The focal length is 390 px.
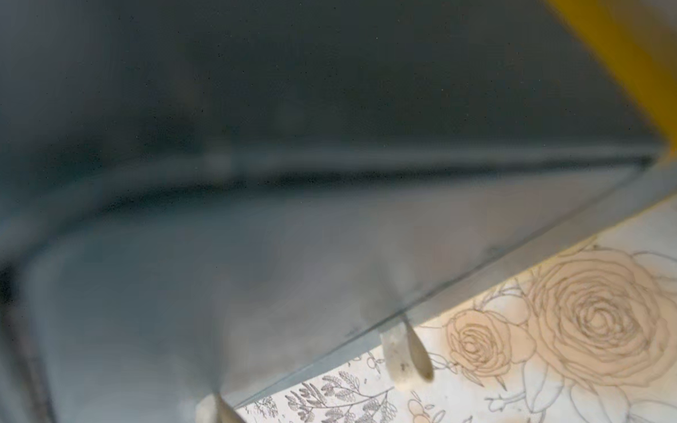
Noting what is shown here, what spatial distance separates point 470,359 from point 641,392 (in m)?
0.05

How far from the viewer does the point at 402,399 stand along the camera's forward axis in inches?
7.67

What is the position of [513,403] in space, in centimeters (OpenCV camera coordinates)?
(6.5, 6.9, 15.6)

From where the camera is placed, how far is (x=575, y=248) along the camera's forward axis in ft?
0.46

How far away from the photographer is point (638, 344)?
13.0 centimetres

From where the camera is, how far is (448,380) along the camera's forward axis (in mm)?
176

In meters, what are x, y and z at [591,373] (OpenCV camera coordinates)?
(0.080, 0.050, 0.138)

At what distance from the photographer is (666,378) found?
0.413ft

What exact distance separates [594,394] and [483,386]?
0.122ft

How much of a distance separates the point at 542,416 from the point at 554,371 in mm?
18

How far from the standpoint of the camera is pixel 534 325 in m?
0.15

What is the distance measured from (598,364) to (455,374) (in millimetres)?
52

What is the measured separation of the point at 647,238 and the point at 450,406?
0.309 ft

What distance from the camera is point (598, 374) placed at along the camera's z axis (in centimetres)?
13.7

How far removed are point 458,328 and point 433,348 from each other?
0.02 metres

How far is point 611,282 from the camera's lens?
134 millimetres

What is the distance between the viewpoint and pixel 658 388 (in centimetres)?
12.7

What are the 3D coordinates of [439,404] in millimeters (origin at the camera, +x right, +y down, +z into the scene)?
(45, 83, 180)
